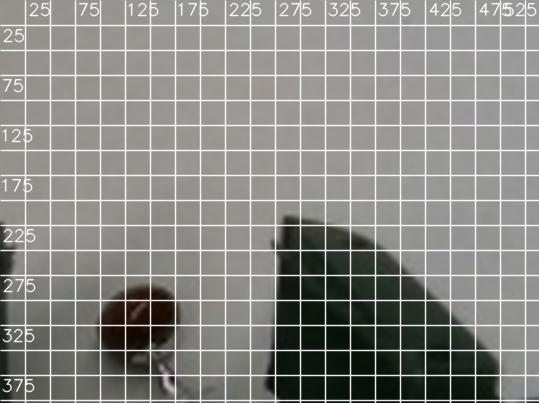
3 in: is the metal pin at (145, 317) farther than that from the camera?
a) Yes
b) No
a) Yes
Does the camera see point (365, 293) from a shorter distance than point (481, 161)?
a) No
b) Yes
b) Yes
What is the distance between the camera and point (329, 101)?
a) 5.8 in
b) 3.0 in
a) 5.8 in
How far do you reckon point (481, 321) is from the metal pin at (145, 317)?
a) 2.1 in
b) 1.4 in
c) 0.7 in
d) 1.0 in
a) 2.1 in
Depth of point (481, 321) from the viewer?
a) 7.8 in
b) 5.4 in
b) 5.4 in
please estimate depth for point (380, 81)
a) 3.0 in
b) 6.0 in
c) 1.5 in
b) 6.0 in
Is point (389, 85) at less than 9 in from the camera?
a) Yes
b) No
a) Yes
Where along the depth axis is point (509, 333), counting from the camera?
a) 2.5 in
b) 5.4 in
b) 5.4 in
